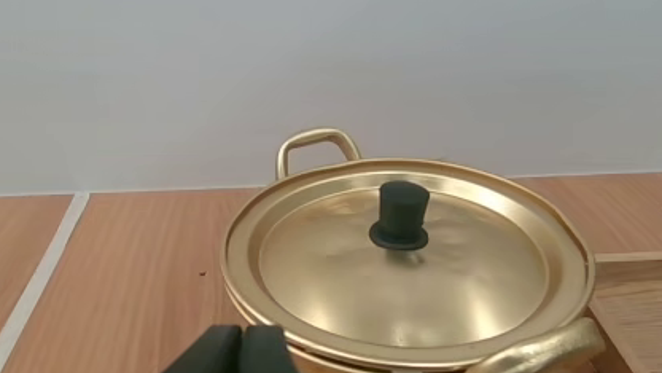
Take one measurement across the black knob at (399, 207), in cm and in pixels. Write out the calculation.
True size ≈ 3.2 cm
Edge pixels: (398, 251), (400, 181)
Apparent size = √((400 - 398)² + (251 - 181)²) = 70 px
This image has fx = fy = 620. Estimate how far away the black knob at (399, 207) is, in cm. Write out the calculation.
Depth = focal length × true size / apparent size = 620 × 3.2 / 70 = 28.3 cm
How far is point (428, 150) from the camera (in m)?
0.491
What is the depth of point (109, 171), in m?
0.486
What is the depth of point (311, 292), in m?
0.266
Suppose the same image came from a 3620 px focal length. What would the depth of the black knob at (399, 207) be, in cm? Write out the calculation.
Depth = focal length × true size / apparent size = 3620 × 3.2 / 70 = 165.5 cm
